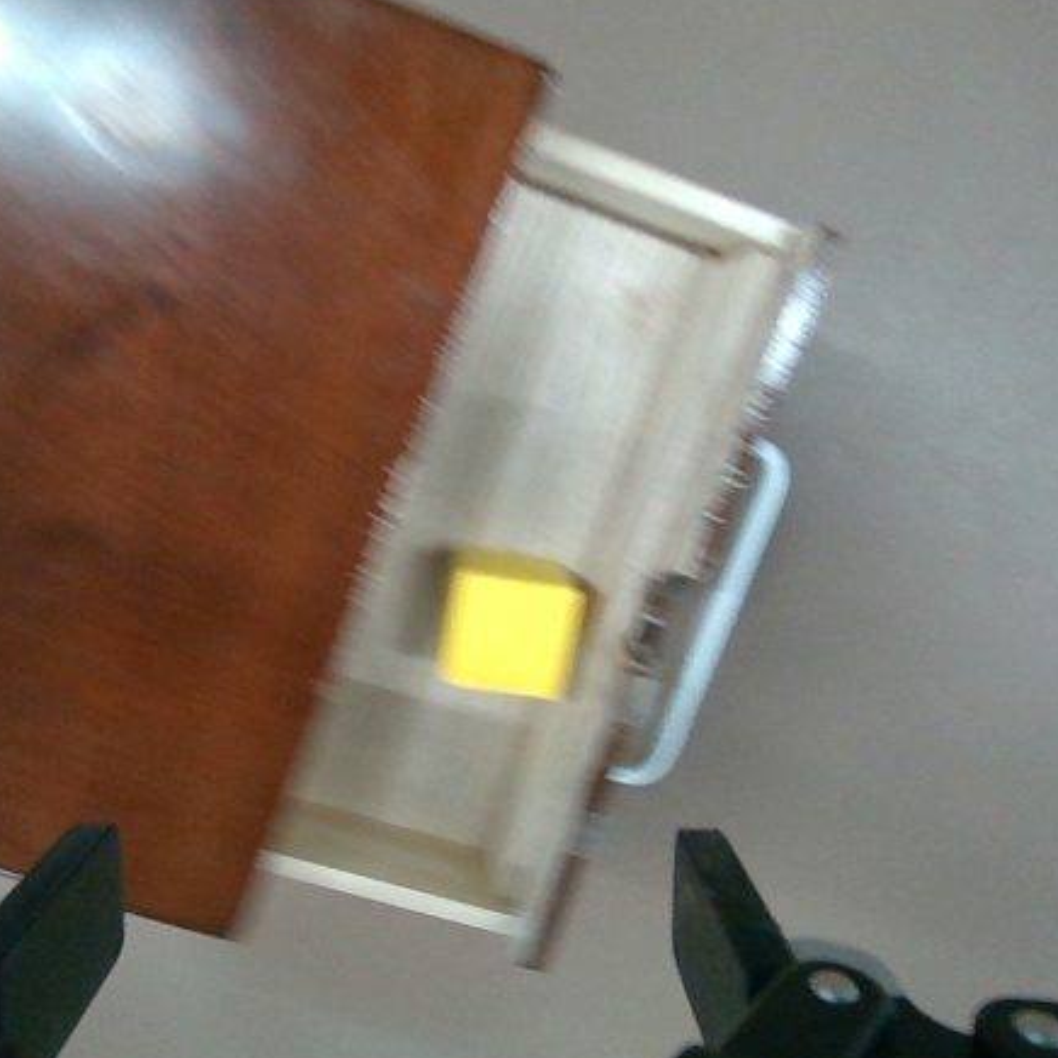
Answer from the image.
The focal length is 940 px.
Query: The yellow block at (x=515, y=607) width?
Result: Just about 5.7 cm.
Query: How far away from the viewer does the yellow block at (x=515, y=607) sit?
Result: Roughly 39.0 cm.
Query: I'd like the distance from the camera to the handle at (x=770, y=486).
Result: Close to 42.0 cm.
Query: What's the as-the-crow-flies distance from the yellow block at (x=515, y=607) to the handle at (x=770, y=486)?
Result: ~13.0 cm
